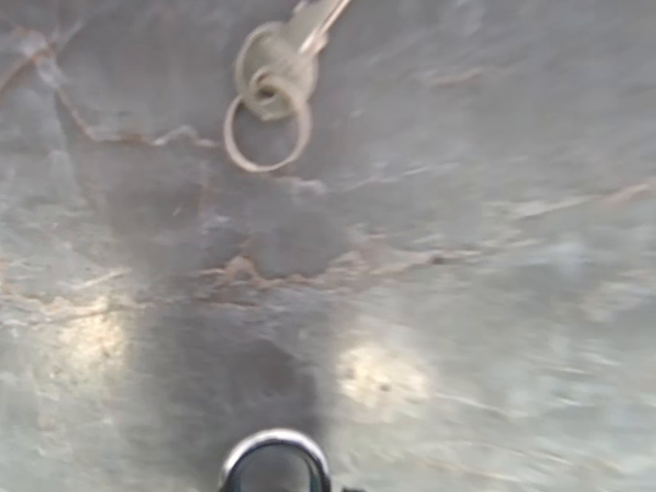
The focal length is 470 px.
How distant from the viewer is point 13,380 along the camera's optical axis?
0.308ft

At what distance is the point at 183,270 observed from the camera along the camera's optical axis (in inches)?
3.78

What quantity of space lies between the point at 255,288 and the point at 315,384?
2.6 cm

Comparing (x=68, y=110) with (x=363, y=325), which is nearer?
(x=68, y=110)

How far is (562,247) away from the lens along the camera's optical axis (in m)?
0.112

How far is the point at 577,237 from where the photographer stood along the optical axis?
11.2 centimetres

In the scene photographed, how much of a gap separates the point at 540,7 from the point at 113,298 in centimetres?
10.1

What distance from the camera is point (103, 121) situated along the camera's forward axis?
0.284ft

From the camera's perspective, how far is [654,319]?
0.121m

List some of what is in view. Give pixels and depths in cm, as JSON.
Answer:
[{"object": "table", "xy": [606, 278], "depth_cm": 11.6}, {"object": "loose keys", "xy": [277, 59], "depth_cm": 9.0}]

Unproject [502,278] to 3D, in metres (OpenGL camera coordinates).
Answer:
(0.037, -0.007, -0.111)

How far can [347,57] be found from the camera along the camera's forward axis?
93mm

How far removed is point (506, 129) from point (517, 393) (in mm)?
58

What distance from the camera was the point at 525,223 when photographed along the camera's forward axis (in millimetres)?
109

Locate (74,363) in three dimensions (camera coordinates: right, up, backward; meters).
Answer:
(-0.055, -0.024, -0.096)

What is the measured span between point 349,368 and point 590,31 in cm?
8.1
